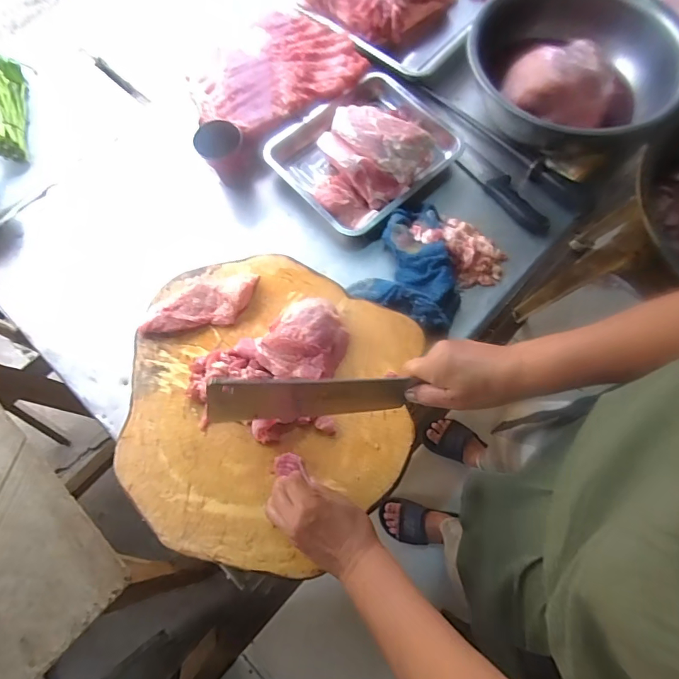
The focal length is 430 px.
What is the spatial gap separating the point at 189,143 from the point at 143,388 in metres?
0.51

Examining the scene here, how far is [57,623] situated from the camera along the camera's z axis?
17.51 inches

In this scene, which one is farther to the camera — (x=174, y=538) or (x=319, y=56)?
(x=319, y=56)

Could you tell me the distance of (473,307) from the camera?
714mm

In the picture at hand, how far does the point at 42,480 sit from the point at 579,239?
160.1cm

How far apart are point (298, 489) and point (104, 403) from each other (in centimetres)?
38.7

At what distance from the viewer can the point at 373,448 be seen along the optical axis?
1.799 feet

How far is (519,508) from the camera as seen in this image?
0.41 metres

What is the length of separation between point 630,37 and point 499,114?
311 mm

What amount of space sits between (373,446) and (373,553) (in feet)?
0.46

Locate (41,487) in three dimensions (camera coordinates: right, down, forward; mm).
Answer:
(-337, 167, 490)

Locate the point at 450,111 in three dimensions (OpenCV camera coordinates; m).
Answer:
(0.221, -0.454, 0.862)

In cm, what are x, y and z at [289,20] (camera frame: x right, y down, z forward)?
(-10.4, -66.2, 90.0)

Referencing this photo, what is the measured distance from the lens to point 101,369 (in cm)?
69.7

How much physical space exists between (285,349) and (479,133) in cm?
60.6

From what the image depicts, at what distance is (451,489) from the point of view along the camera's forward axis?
4.062ft

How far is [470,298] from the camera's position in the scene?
724mm

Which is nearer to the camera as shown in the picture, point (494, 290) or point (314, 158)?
point (494, 290)

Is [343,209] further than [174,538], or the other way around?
[343,209]

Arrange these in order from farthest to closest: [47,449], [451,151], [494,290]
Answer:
[47,449], [451,151], [494,290]

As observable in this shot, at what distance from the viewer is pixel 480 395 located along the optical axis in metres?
0.42

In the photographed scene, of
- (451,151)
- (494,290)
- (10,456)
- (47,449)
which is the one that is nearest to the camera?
(10,456)

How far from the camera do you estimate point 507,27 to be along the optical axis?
81.3 cm
